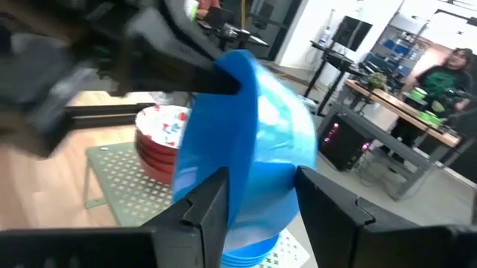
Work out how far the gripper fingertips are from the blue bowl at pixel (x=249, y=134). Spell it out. Two centimetres
